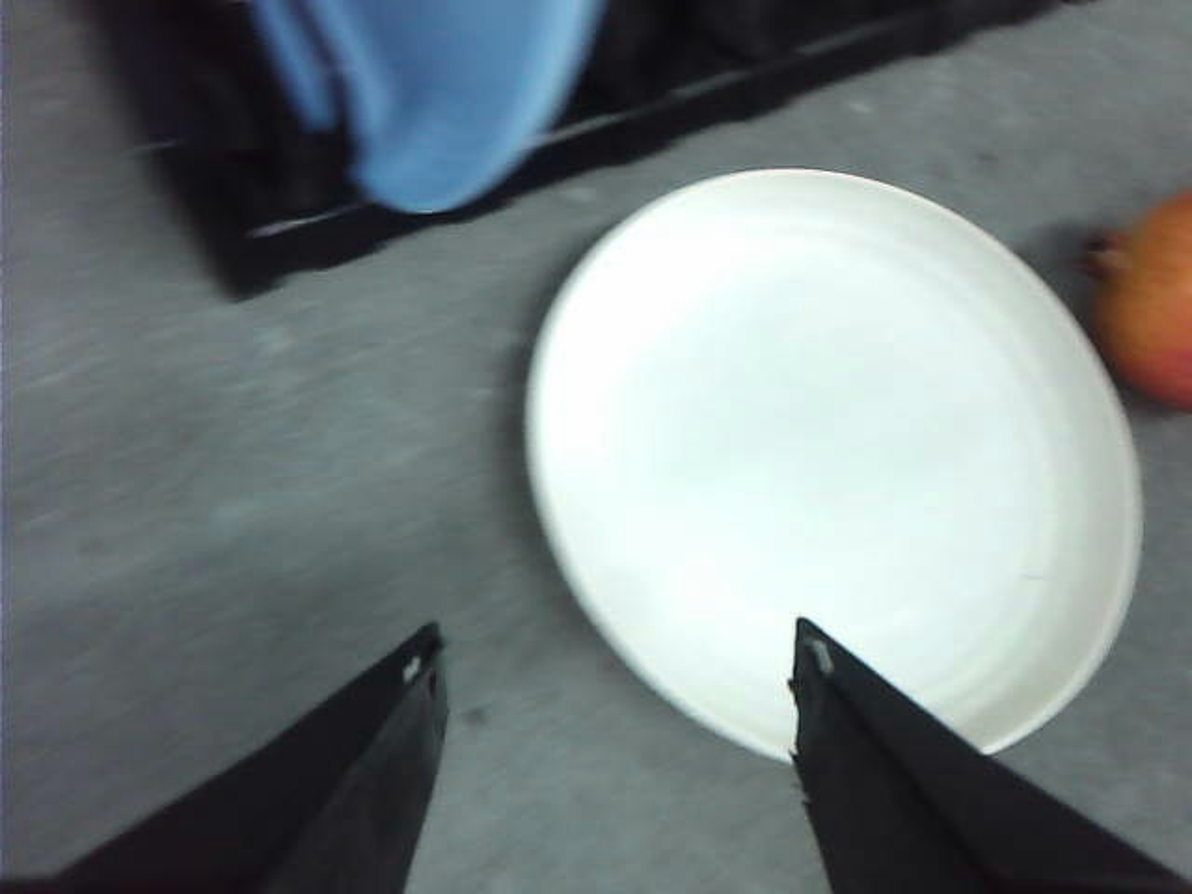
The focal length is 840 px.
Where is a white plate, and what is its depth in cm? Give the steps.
Position in the image: (812, 405)
Edges: (531, 476), (1132, 449)
Span in the image = sqrt((1132 - 531)^2 + (476 - 449)^2) = 602 px
Physical span ≈ 20.8 cm
Distance = focal length * physical span / span in the image = 840 * 20.8 / 602 = 29.0 cm
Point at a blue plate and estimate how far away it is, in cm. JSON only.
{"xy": [453, 84], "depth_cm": 26.5}
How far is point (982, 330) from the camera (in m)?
0.319
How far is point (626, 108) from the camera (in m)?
0.309
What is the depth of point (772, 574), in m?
0.283
